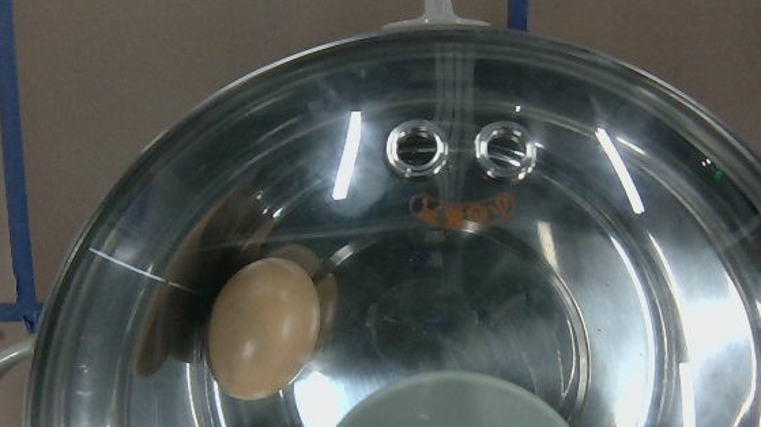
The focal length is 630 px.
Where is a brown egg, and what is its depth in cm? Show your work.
Pixel: (262, 331)
Edge pixels: (249, 398), (277, 258)
Size in the image = sqrt((277 - 249)^2 + (398 - 258)^2) = 143 px
Real size: about 5.5 cm
Distance from the camera = focal length * real size / size in the image = 630 * 5.5 / 143 = 24.2 cm
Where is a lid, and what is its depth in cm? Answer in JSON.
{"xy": [588, 245], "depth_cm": 24.6}
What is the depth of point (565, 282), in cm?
26.2
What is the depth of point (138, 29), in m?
0.294
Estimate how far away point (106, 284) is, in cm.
18.2
